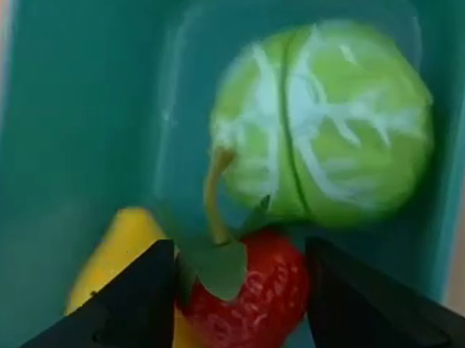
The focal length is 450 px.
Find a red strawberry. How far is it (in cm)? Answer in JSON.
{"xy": [244, 326], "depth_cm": 9.4}
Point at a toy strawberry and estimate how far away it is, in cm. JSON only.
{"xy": [244, 298], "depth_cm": 9.3}
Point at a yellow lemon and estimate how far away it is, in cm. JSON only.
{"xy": [132, 233], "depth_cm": 12.9}
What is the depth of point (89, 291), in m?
0.12
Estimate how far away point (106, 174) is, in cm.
14.8
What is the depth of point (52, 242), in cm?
13.4
